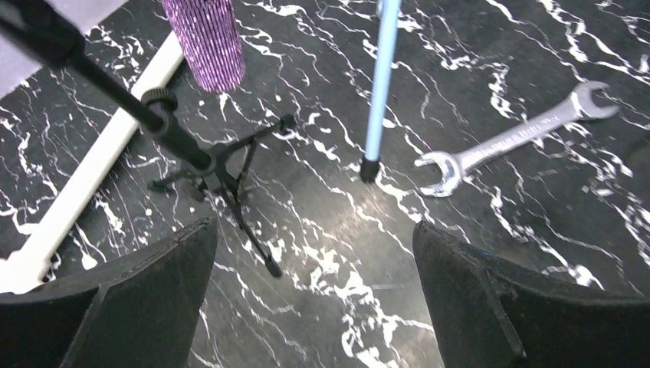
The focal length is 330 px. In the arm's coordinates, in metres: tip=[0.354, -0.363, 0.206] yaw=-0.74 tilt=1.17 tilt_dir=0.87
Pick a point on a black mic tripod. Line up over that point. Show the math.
Black mic tripod: pixel (37, 30)
Going straight down, the gripper lands at: (332, 259)
Error right in the picture ~ -0.088 m
Error up in the picture ~ 0.056 m
Picture right, in the arm's axes = (cos(yaw), sin(yaw)) = (cos(-0.74), sin(-0.74)) = (0.738, -0.674)
Picture up, in the arm's axes = (-sin(yaw), cos(yaw)) = (0.674, 0.738)
Move = error right * picture right + error up * picture up = -0.088 * (0.738, -0.674) + 0.056 * (0.674, 0.738) = (-0.027, 0.101) m
New position = tip + move = (0.354, -0.363) + (-0.027, 0.101) = (0.327, -0.262) m
Length of the move = sqrt((-0.027)**2 + 0.101**2) = 0.105 m
Lined up to begin with (within 0.02 m)? 0.105 >= 0.02, so no
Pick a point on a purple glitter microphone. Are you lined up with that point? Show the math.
Purple glitter microphone: pixel (201, 18)
Going straight down, the gripper lands at: (332, 259)
Error right in the picture ~ -0.061 m
Error up in the picture ~ 0.113 m
Picture right, in the arm's axes = (cos(yaw), sin(yaw)) = (cos(-0.74), sin(-0.74)) = (0.738, -0.674)
Picture up, in the arm's axes = (-sin(yaw), cos(yaw)) = (0.674, 0.738)
Move = error right * picture right + error up * picture up = -0.061 * (0.738, -0.674) + 0.113 * (0.674, 0.738) = (0.031, 0.125) m
New position = tip + move = (0.354, -0.363) + (0.031, 0.125) = (0.385, -0.238) m
Length of the move = sqrt(0.031**2 + 0.125**2) = 0.129 m
Lined up (within 0.02 m)? 0.129 >= 0.02, so no
